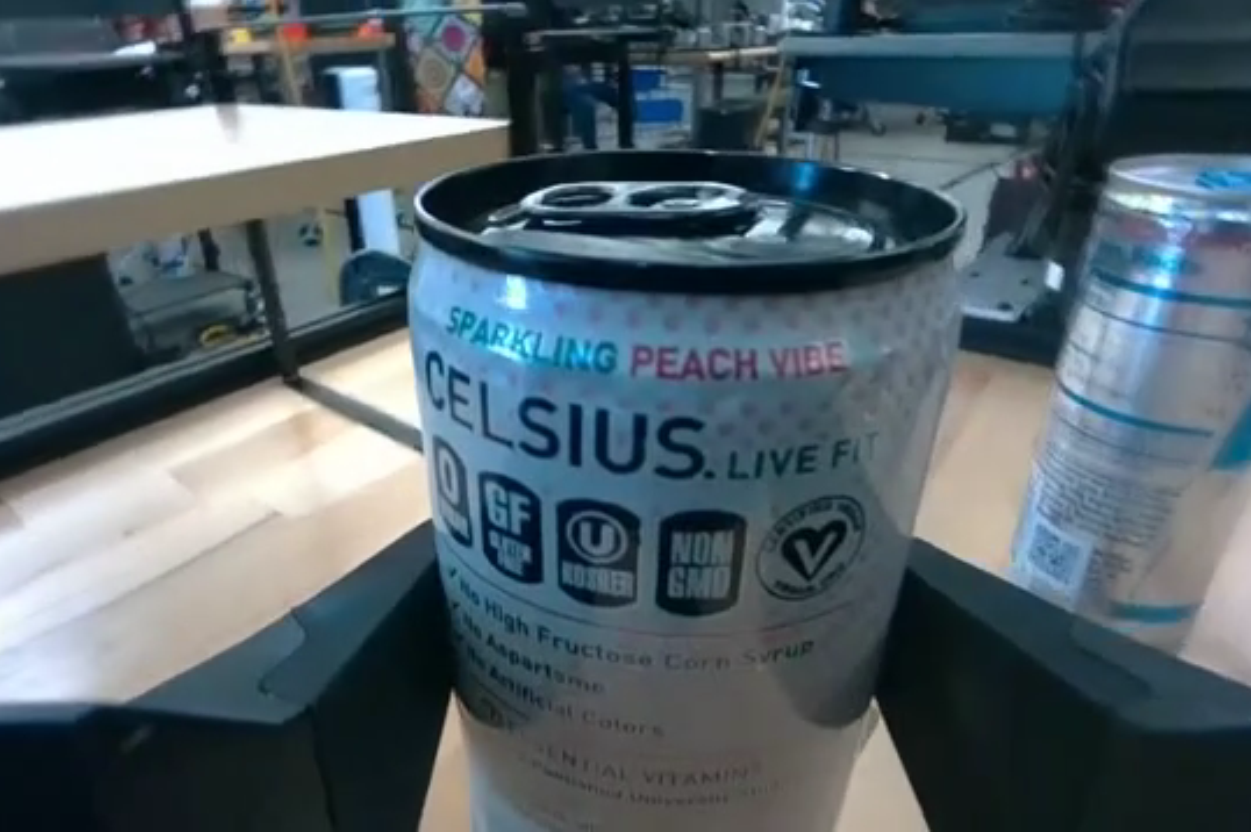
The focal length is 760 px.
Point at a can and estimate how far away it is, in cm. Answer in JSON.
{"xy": [687, 305], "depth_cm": 5.9}
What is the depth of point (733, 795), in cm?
8.0
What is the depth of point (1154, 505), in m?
0.202
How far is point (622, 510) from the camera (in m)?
0.065
